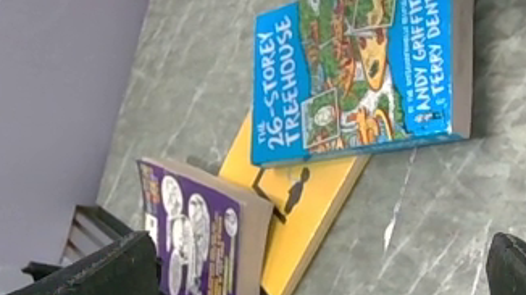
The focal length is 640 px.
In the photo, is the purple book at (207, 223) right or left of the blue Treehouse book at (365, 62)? left
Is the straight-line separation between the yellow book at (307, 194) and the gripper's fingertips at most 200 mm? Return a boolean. false
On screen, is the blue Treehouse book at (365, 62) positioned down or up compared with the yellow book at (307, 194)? up
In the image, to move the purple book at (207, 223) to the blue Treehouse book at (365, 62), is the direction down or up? up
